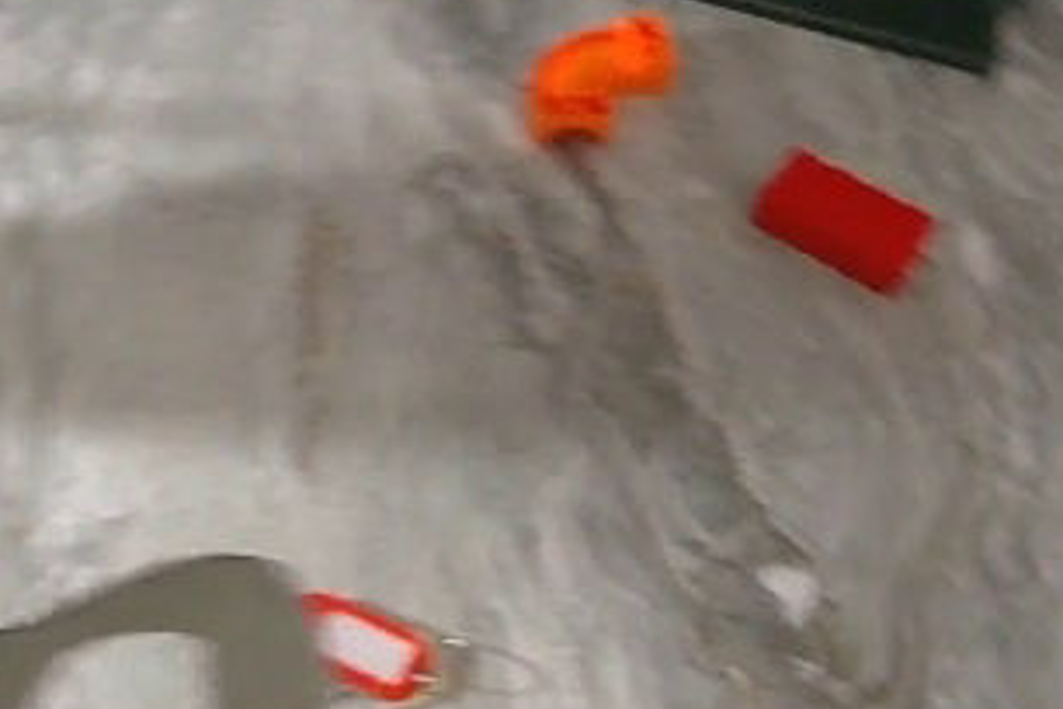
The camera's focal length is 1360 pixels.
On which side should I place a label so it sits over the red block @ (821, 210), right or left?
right
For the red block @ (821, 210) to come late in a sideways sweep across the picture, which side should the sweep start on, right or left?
left
